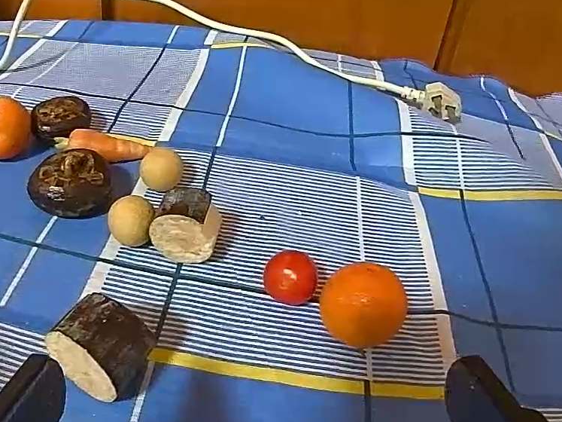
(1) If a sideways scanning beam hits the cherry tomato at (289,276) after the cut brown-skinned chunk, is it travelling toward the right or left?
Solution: Right.
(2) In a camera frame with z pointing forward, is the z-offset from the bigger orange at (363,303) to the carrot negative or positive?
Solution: Positive.
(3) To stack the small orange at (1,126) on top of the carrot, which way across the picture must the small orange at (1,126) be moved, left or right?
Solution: Right.
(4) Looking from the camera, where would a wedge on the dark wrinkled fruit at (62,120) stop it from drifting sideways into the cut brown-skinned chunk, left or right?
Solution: Right.
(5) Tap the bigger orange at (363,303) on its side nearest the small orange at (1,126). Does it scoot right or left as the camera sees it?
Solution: Right.
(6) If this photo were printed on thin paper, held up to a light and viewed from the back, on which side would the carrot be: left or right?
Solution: Right.
